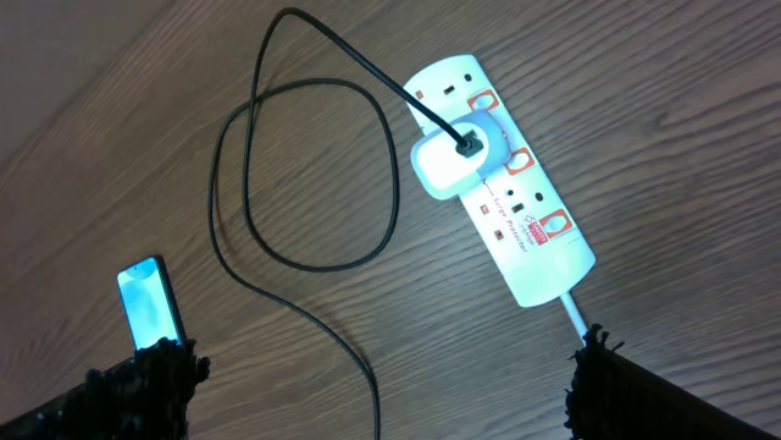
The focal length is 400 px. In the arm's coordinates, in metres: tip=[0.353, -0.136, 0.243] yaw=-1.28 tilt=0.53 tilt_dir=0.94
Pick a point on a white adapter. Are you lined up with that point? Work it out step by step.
White adapter: at (497, 179)
Spot straight below the gripper: (488, 255)
Error right in the picture ≈ 0.008 m
Error up in the picture ≈ 0.062 m
Picture right, in the arm's axes = (cos(yaw), sin(yaw)) = (cos(-1.28), sin(-1.28)) = (0.287, -0.958)
Picture up, in the arm's axes = (-sin(yaw), cos(yaw)) = (0.958, 0.287)
Move = error right × picture right + error up × picture up = 0.008 × (0.287, -0.958) + 0.062 × (0.958, 0.287) = (0.062, 0.010) m
New position = tip + move = (0.353, -0.136) + (0.062, 0.010) = (0.415, -0.126) m
Distance to move = √(0.062² + 0.010²) = 0.063 m
Lined up (within 0.02 m)? 0.063 ≥ 0.02, so no
